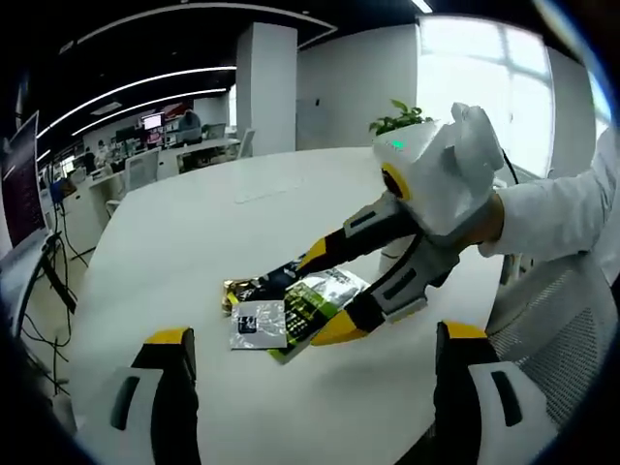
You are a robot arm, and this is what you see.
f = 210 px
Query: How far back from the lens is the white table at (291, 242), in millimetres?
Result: 366
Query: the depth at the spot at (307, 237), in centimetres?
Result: 38.1
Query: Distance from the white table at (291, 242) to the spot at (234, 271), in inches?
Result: 4.5
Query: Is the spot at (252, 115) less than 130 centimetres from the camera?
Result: no
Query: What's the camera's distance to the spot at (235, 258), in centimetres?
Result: 32.3
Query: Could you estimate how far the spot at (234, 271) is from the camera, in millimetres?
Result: 295
